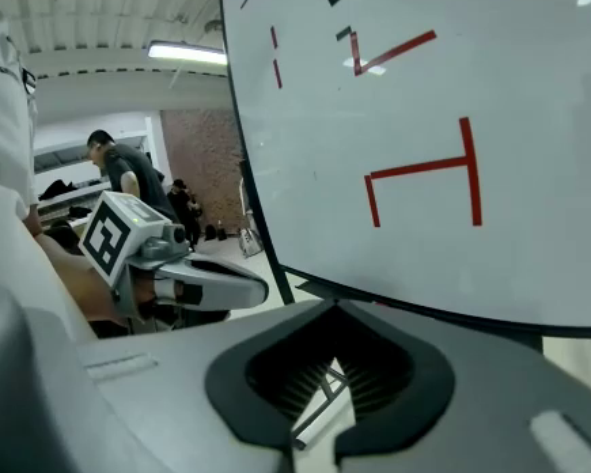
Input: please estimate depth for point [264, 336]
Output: It's roughly 7.8 cm from the lens.
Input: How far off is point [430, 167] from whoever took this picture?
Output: About 19.6 cm from the camera.
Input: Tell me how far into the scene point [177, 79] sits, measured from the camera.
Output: Maybe 224.4 cm.
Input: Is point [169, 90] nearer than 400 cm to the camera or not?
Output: Yes.
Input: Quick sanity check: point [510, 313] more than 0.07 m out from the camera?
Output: Yes.
